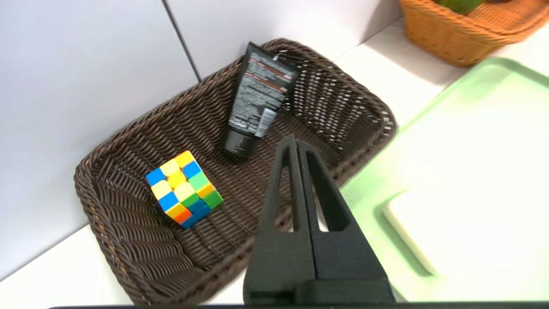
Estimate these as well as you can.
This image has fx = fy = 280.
(1) Need depth of the black tube at <257, 100> from the camera. Use centimeters.
Solution: roughly 33.6 centimeters
(2) Need depth of the colourful puzzle cube at <183, 188> from the camera. Use centimeters.
Solution: roughly 29.7 centimeters
(3) Need depth of point <483, 149> from the camera. Use centimeters.
Solution: roughly 35.4 centimeters
(4) Need depth of point <125, 204> from the camera. Use centimeters.
Solution: roughly 29.9 centimeters
(5) Need depth of point <134, 137> from the camera. Use centimeters.
Solution: roughly 30.4 centimeters
(6) Need depth of point <529, 225> from the camera. Use centimeters.
Solution: roughly 30.2 centimeters
(7) For point <478, 86> and point <372, 214>, whose distance to the camera is larger?
Solution: point <478, 86>
(8) How far is point <208, 185> from where the picture was taken, in centimeters?
Solution: roughly 29.9 centimeters
